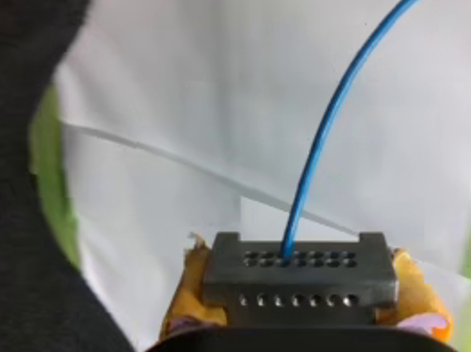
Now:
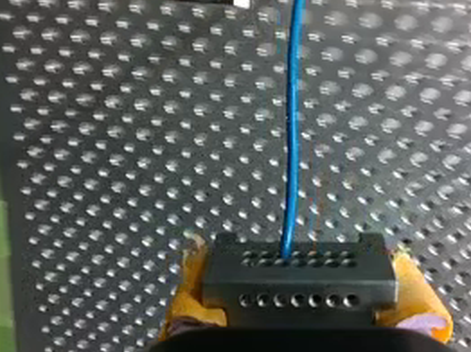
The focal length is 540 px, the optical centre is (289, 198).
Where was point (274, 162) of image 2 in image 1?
out of view
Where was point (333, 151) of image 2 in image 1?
out of view
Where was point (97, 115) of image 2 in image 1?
out of view
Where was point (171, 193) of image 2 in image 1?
out of view
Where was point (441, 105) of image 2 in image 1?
out of view
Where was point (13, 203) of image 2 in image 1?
out of view
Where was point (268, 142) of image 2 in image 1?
out of view
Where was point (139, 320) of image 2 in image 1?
out of view
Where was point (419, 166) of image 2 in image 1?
out of view
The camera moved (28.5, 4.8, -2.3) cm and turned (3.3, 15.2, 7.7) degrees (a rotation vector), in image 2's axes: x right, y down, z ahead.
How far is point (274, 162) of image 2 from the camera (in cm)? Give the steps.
Match in image 1: out of view, so can't triangulate
Depth by eye ≈ 35.6 cm
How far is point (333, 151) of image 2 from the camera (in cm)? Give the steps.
Match in image 1: out of view, so can't triangulate
Depth by eye ≈ 34.3 cm
